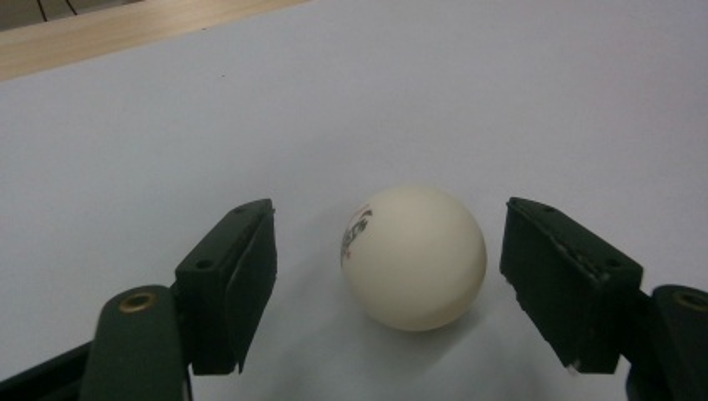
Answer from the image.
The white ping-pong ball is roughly 3 cm across.
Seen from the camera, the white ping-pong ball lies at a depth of 7 cm.
